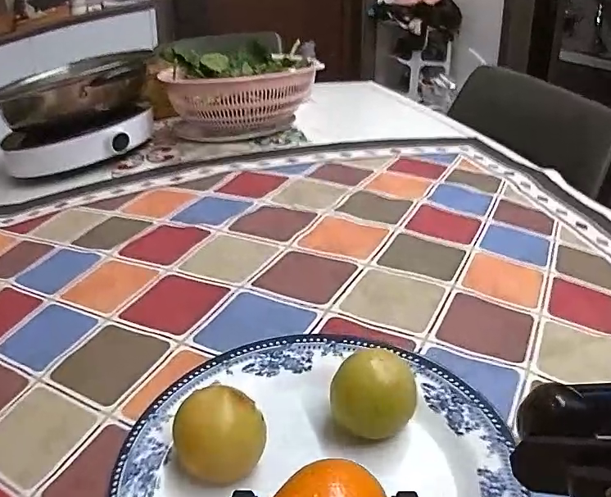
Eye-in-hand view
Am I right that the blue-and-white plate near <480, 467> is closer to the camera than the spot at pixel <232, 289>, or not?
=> Yep.
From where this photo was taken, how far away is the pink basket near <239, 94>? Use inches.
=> 26.6 inches.
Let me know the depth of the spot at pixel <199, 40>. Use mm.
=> 1326 millimeters.
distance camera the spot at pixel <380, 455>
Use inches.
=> 9.9 inches.
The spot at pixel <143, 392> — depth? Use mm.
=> 302 millimeters.
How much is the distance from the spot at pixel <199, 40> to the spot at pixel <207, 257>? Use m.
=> 1.089 meters.
